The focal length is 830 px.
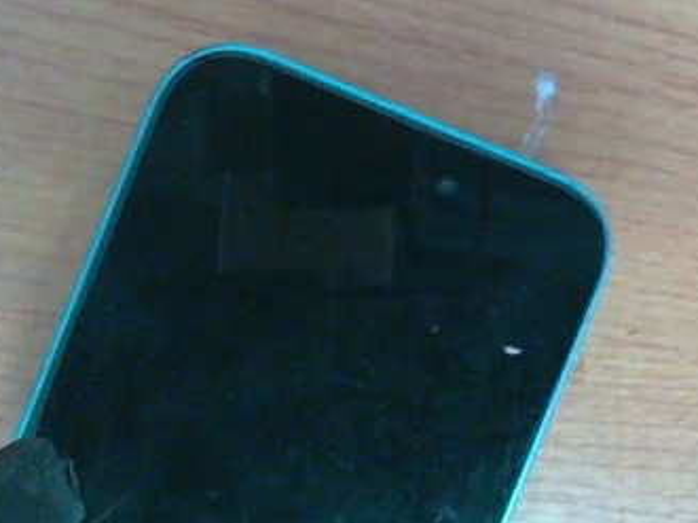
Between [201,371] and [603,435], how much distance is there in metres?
0.066

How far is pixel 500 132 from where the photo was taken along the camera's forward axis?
0.426 ft

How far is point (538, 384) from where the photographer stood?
127 millimetres

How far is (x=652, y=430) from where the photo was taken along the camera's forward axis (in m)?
0.138

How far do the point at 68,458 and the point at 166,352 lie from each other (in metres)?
0.020

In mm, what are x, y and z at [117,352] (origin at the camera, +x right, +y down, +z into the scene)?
(-32, 12, 122)

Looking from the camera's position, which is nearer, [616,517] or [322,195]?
[322,195]

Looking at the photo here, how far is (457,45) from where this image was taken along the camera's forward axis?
0.417ft

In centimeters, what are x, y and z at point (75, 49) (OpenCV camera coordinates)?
(-4.0, -3.1, 12.4)

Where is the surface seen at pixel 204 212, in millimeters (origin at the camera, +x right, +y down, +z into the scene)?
(-20, -7, 119)

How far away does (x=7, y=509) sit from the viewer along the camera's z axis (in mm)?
88

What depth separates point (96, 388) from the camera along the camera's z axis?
0.401 feet

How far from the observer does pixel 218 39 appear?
12.5cm

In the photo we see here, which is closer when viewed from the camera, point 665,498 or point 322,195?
point 322,195

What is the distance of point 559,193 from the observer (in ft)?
0.399

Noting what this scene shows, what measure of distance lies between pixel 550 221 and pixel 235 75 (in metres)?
0.050

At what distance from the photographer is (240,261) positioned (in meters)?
0.121

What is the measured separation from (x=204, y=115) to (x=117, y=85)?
0.66 inches

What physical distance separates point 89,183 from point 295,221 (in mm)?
31

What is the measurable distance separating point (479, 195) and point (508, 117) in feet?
0.056
